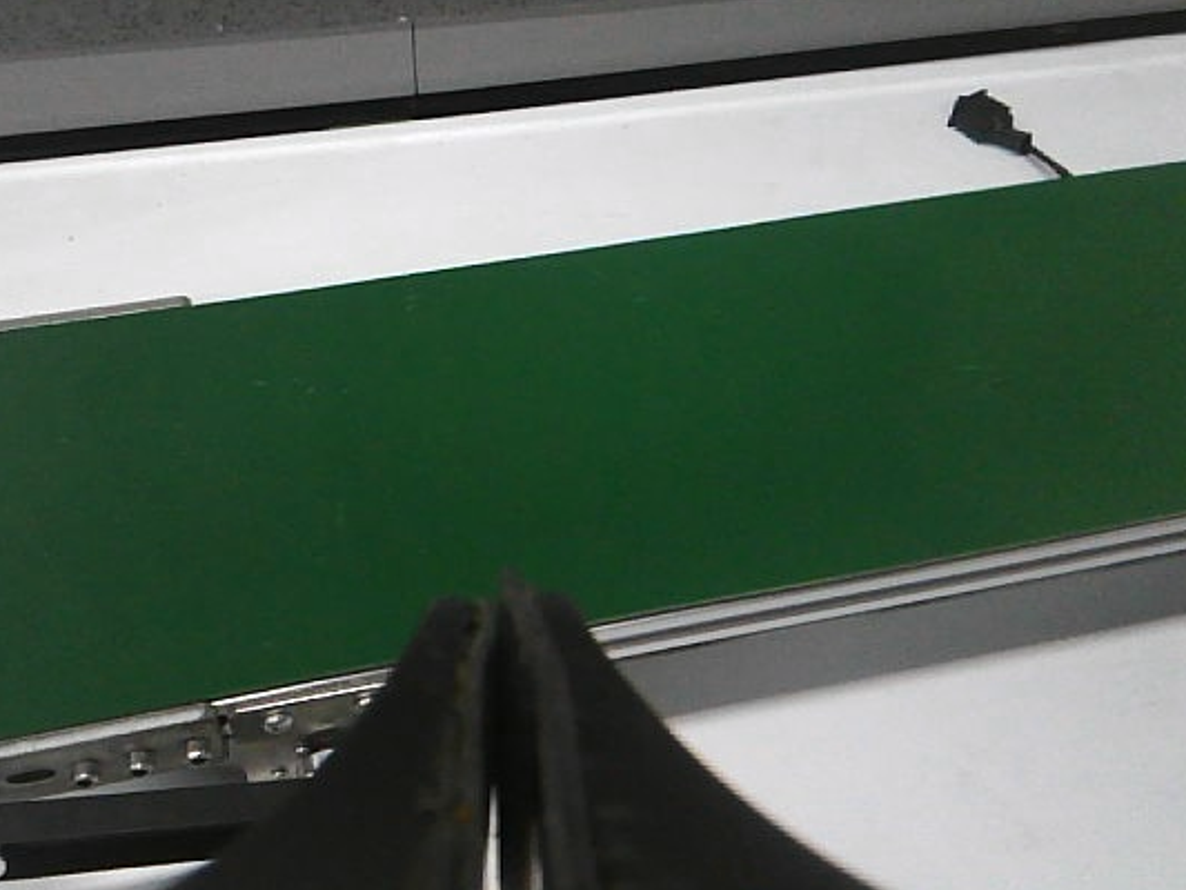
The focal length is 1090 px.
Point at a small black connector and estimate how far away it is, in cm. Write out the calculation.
Location: (982, 116)
Endpoints: (955, 101), (1062, 165)
Size in pixels = √((1062 − 955)² + (165 − 101)²) = 125 px
Physical size ≈ 5.9 cm
Depth = focal length × physical size / size in pixels = 1090 × 5.9 / 125 = 51.4 cm
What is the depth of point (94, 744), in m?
0.282
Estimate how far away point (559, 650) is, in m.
0.104
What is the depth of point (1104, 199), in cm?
41.4
